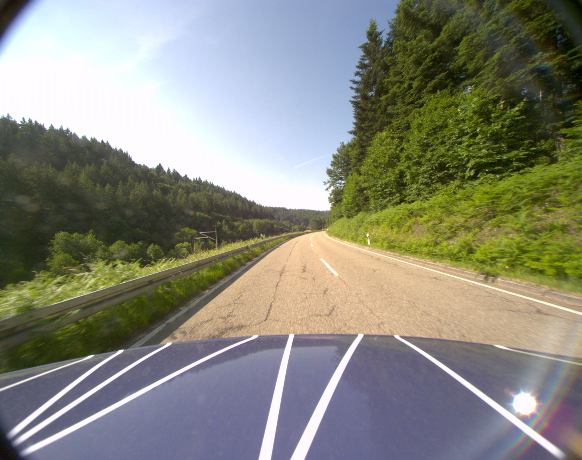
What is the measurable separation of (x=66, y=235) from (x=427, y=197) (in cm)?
10465

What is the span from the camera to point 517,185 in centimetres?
734

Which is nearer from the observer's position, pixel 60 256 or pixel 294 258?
pixel 294 258

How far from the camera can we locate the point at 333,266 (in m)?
9.67

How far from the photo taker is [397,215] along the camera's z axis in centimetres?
1527

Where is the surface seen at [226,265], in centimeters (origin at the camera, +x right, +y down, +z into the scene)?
(-270, 137, 841)

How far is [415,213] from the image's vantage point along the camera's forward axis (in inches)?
555

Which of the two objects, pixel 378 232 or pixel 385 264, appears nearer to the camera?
pixel 385 264

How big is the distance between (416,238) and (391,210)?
22.3 ft

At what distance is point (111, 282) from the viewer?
4.06 meters

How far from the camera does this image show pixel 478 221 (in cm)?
836

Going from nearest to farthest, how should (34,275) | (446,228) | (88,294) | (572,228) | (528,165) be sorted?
(88,294), (572,228), (446,228), (528,165), (34,275)

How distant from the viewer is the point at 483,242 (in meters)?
7.33

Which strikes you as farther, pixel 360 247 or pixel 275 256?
pixel 360 247

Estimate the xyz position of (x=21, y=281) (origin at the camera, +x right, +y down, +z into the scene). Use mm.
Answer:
(-76513, 13937, 57734)

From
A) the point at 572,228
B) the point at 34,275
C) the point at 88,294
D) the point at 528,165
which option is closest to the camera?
the point at 88,294

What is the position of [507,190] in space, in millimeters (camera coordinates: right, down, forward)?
(7910, -1519, 7496)

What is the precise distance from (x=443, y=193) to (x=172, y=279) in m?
15.1

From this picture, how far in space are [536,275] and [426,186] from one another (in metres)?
11.5

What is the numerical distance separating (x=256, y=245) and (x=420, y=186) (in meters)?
12.0

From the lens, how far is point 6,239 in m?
73.4

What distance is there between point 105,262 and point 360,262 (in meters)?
90.2

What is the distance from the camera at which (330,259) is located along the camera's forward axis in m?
11.7
